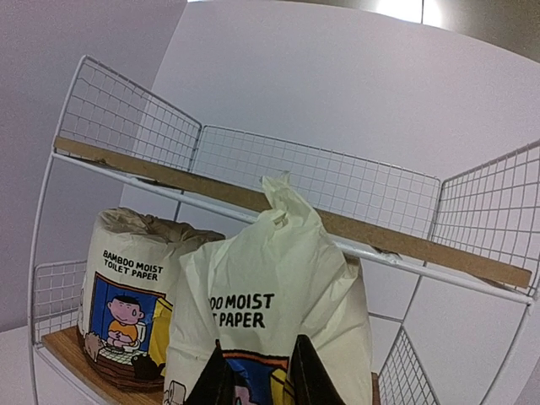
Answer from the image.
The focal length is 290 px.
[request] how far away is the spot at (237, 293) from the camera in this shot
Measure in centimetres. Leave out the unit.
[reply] 8.3
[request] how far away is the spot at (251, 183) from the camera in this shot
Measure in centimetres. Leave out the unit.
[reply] 62.3
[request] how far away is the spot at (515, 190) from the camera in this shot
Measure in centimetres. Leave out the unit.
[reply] 46.0
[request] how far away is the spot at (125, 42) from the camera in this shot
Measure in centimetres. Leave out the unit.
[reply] 57.4
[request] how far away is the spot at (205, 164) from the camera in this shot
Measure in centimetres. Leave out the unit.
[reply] 65.8
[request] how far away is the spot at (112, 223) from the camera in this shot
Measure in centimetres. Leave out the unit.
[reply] 18.6
